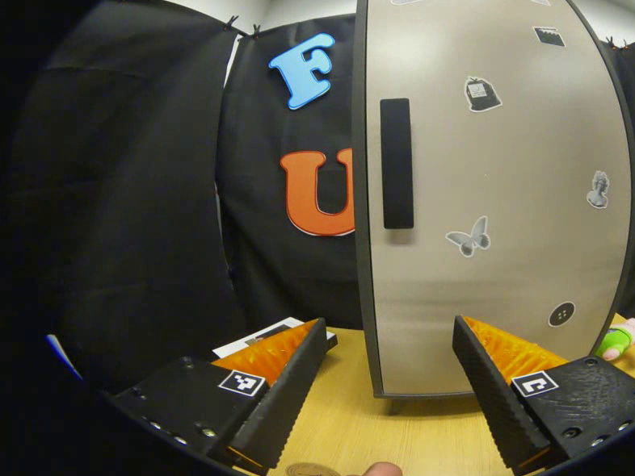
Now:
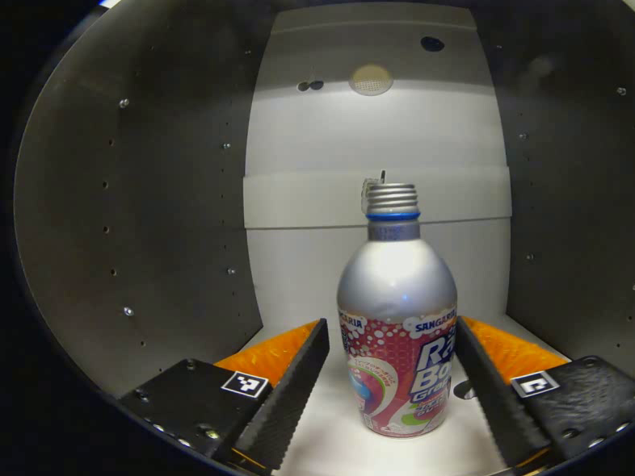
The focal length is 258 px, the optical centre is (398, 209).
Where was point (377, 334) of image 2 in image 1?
moved
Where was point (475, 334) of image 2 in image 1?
on the gripper
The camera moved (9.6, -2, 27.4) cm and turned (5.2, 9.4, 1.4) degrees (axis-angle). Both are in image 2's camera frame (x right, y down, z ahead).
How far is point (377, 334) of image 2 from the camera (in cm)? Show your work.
Same point in image 1: it moved, so can't triangulate
Depth by eye ≈ 10.3 cm
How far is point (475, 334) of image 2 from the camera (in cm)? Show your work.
Same point in image 1: it moves with the camera, so can't triangulate
Depth by eye ≈ 11.7 cm
